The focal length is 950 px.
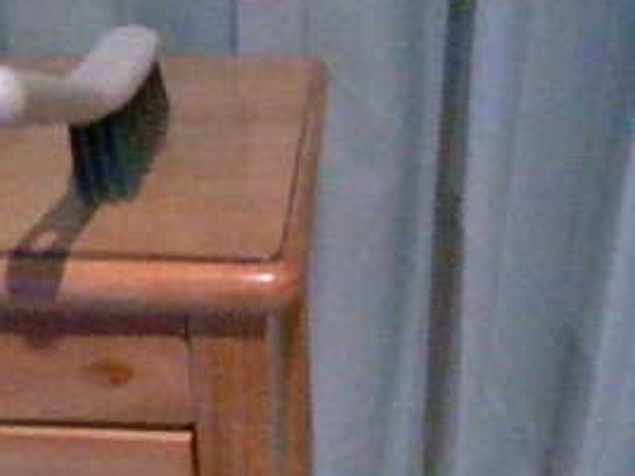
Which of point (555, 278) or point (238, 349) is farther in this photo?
point (555, 278)

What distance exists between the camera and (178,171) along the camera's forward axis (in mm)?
524

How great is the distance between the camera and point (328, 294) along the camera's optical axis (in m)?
0.90

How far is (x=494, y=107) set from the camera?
762 mm

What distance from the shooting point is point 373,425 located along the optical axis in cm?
97.1

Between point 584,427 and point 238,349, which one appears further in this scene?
point 584,427

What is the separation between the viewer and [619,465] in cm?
96.8

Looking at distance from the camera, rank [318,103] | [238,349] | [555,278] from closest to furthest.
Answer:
[238,349]
[318,103]
[555,278]

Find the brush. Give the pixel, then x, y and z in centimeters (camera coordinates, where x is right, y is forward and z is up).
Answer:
(93,91), at (-10.4, 45.1, 6.7)

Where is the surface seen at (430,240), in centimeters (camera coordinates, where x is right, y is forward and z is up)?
(10.3, 87.7, -0.4)

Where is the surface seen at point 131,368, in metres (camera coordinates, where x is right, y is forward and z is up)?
(-0.090, 0.451, -0.063)

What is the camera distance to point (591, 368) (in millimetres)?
861

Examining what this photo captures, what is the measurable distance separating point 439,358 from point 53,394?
1.641 ft

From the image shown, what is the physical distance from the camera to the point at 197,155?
0.55 metres

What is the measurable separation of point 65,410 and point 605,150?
0.53 m

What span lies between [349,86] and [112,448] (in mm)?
438

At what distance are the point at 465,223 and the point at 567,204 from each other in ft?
0.35

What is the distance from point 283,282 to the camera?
42.2 cm
